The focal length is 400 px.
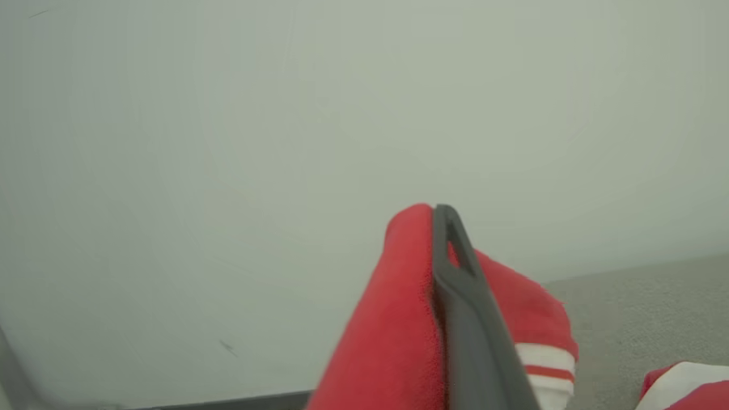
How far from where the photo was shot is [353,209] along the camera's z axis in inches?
29.99

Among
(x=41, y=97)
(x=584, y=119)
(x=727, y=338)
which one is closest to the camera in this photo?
(x=727, y=338)

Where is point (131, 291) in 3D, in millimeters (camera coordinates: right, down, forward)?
(-489, 184, 885)

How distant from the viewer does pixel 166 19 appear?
0.69 m

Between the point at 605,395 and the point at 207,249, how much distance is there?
735mm

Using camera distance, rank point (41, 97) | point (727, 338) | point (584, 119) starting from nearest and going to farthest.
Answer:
point (727, 338)
point (584, 119)
point (41, 97)

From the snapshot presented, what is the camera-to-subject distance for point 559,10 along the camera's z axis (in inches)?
24.00

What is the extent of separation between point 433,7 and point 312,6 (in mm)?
188

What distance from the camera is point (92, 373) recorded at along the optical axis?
95.7 centimetres

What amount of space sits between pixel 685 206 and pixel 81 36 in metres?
1.08

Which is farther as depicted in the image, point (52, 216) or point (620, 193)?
point (52, 216)

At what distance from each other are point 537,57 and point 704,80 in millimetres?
279

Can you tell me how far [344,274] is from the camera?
80.5cm

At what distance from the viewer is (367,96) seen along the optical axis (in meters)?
0.69

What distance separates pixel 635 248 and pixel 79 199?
1.08 m

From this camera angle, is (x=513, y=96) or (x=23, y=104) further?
(x=23, y=104)

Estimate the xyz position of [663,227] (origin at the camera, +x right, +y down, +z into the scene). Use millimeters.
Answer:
(559, 40, 683)

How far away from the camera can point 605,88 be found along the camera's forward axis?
630mm

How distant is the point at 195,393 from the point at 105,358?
21.3 cm

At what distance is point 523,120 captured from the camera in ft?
2.19

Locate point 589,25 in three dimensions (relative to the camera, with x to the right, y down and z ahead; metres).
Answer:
(0.352, -0.283, 0.608)

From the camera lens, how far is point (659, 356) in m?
0.35
